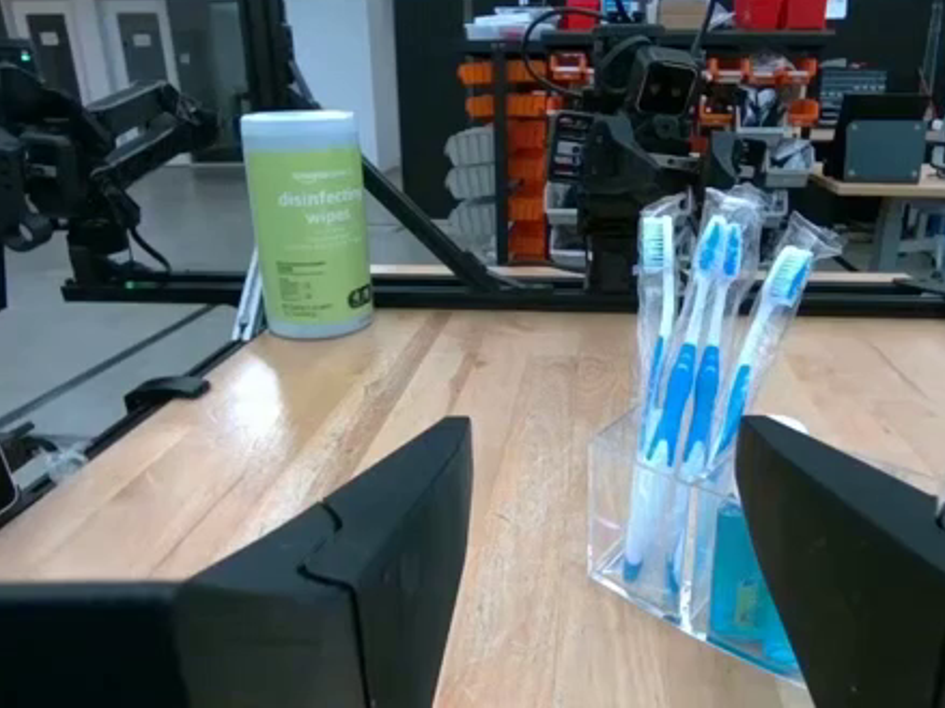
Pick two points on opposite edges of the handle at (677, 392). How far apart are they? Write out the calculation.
Real size ≈ 5.7 cm
Edges: (660, 460), (689, 345)
Apparent size = √((689 − 660)² + (460 − 345)²) = 119 px
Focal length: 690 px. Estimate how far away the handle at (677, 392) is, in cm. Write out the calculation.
Depth = focal length × real size ÷ apparent size = 690 × 5.7 ÷ 119 = 33.1 cm
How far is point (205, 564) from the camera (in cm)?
36.3
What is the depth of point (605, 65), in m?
0.59
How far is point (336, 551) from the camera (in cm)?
6.3
